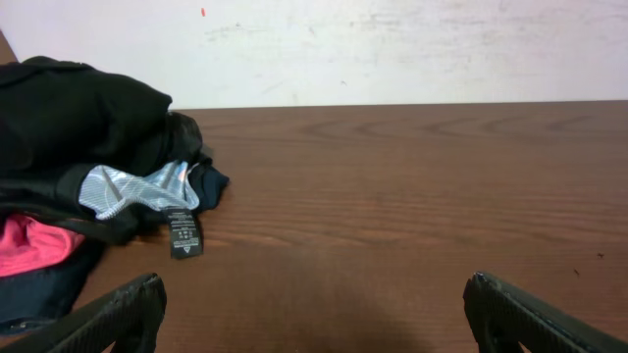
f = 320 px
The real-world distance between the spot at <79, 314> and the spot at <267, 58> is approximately 548 millimeters.
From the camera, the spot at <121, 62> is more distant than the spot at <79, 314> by 503 millimeters.
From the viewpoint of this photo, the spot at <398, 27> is 528 millimeters away.
